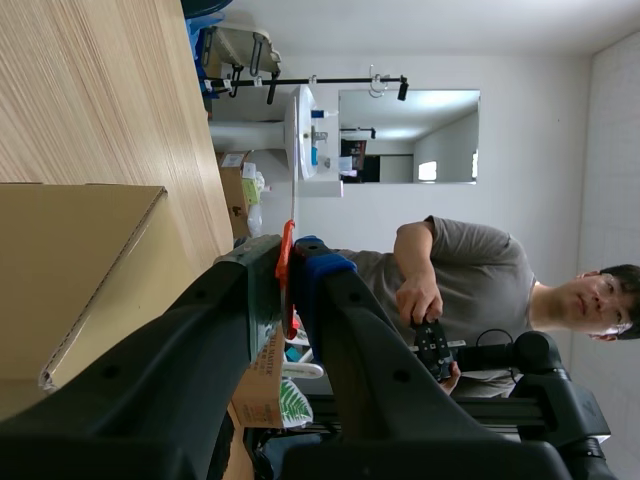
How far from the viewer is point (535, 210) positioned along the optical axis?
98.08 inches

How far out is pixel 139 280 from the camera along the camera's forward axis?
15.5cm

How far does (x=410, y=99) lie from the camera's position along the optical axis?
2.518 m

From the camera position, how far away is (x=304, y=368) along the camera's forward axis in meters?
0.706

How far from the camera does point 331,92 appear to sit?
250.5 cm

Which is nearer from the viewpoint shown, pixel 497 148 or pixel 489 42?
pixel 489 42

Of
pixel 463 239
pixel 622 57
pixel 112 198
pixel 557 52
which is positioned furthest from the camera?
pixel 557 52

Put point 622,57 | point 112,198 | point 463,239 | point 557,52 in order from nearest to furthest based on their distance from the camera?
point 112,198, point 463,239, point 622,57, point 557,52

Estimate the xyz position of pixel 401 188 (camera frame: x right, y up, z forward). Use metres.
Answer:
(0.490, 0.320, 2.548)

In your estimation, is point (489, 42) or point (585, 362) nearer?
point (489, 42)

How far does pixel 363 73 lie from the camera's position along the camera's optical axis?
8.078ft

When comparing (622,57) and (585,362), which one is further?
(585,362)

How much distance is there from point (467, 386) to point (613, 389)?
1845mm

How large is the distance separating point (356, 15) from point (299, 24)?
0.981 ft

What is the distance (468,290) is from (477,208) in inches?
66.55

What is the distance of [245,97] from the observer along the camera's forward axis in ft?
7.833

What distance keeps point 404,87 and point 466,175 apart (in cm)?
104.2

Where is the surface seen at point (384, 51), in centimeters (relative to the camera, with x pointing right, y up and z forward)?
(35.5, 113.4, 236.3)

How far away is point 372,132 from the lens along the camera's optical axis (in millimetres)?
2675

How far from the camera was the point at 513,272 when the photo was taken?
98.4 centimetres

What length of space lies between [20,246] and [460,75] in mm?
2662

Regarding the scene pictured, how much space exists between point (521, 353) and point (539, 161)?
1.902 m

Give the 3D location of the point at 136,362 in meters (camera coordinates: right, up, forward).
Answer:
(-0.031, -0.021, 0.064)
